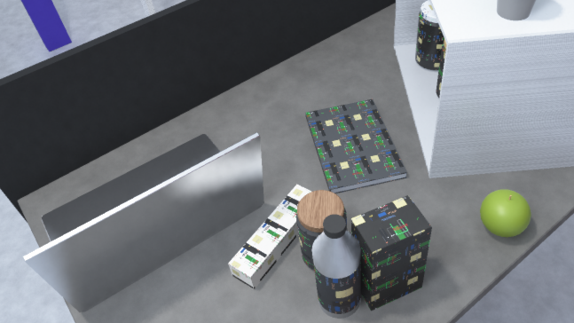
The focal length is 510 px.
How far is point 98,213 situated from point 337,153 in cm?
46.6

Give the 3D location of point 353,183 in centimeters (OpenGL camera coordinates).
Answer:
(12.5, -4.0, -95.8)

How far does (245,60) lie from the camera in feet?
3.888

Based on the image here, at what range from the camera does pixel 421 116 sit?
42.06 inches

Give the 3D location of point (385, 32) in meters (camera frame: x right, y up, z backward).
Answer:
(0.253, 0.332, -1.298)

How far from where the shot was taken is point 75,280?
2.541 feet

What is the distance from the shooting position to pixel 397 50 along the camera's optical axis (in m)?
1.231

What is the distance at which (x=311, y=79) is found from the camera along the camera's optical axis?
3.939 feet

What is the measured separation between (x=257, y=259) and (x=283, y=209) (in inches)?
4.11

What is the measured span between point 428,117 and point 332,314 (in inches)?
18.85

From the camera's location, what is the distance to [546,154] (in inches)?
36.30

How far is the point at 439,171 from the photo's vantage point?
952mm

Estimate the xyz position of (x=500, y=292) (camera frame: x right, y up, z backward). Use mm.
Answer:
(735, -450, -1753)

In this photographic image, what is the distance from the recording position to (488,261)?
0.837 m

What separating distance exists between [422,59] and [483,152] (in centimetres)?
32.6

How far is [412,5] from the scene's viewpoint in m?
1.162
